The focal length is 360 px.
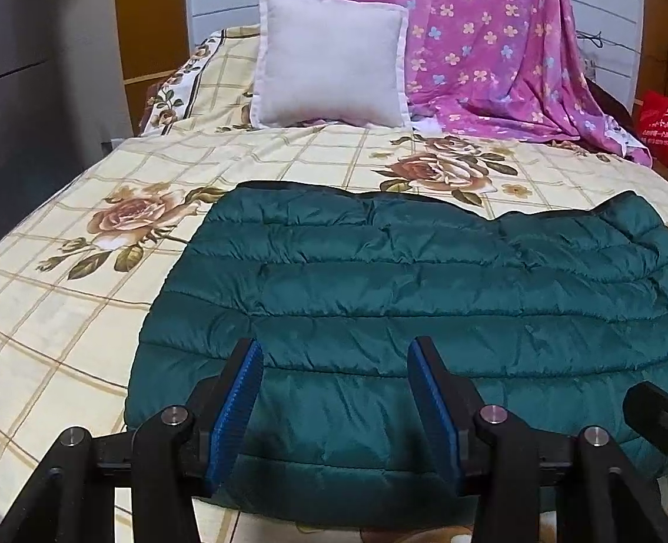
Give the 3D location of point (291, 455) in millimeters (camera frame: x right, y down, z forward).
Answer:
(-20, 85, 151)

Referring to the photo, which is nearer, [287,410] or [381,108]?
[287,410]

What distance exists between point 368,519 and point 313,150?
2.069 feet

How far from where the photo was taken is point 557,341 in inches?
6.57

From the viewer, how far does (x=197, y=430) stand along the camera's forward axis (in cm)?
7.3

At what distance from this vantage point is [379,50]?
0.806 meters

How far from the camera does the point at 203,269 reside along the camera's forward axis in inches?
9.27

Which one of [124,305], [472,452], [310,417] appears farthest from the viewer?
[124,305]

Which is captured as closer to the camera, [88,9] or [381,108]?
[381,108]

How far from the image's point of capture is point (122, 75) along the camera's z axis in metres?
1.145

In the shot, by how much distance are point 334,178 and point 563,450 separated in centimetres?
53.5

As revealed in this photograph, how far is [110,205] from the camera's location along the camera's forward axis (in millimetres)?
524

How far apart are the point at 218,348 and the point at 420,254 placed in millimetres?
135

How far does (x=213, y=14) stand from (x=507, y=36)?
3.324 ft

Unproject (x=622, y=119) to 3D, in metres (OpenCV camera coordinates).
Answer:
(1.056, -0.535, 0.917)

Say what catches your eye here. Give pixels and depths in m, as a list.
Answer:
- pink flowered sheet (455, 5): 0.813 m
- white cushion (332, 60): 0.788 m
- dark green quilted jacket (420, 293): 0.199 m
- floral bedspread (32, 311): 0.320 m

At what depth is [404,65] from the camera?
94.3cm

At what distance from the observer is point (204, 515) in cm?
17.9
